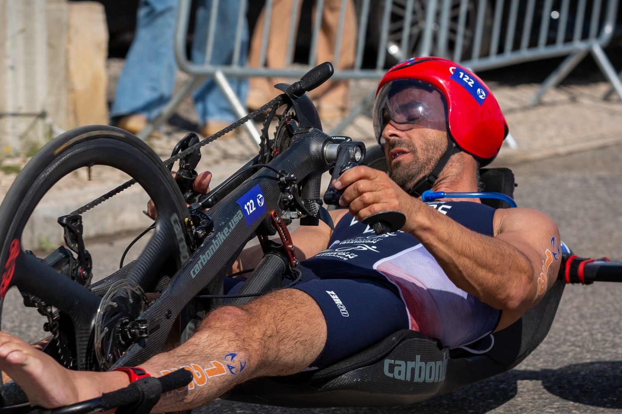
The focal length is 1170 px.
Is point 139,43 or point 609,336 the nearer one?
point 609,336

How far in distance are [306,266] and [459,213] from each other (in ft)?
1.54

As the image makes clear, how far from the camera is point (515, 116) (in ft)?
28.4

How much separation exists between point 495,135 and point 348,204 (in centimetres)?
94

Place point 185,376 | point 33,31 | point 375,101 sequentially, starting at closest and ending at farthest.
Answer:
1. point 185,376
2. point 375,101
3. point 33,31

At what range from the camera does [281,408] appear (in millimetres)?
3691

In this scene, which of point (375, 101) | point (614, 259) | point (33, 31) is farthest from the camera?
point (33, 31)

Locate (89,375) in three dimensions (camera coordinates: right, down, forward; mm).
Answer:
(-460, 351, 2410)

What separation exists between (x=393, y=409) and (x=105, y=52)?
386 centimetres

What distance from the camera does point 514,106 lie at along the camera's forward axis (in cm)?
899

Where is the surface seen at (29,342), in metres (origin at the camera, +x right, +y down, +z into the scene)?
(-1.02, 0.49, 4.20)

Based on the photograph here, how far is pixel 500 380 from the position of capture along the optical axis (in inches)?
156

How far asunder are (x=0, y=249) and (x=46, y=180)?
0.64ft

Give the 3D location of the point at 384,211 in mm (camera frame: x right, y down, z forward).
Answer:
(174, 10, 2769)

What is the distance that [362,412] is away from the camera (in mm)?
3651

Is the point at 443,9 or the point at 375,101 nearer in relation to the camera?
the point at 375,101

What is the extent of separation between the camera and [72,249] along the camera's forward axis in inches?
108

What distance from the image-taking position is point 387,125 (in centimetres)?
363

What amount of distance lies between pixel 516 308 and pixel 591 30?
593cm

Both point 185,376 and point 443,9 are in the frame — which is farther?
point 443,9

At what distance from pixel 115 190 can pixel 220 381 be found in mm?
643

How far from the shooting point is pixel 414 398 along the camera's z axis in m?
3.04

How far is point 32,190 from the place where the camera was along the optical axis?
2466 millimetres
